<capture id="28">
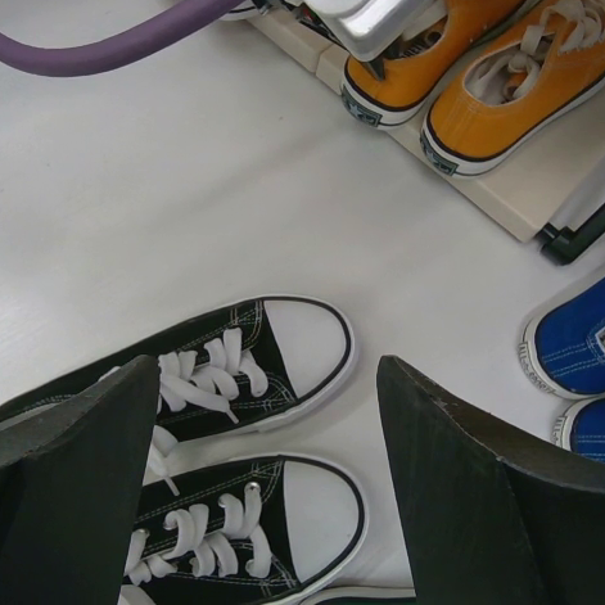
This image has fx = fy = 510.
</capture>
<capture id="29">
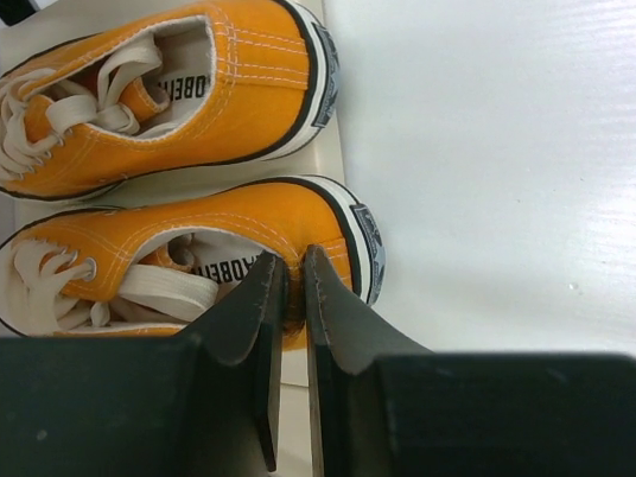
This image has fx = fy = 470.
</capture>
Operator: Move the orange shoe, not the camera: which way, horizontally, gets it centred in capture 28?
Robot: left
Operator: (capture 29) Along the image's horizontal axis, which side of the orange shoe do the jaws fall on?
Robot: right
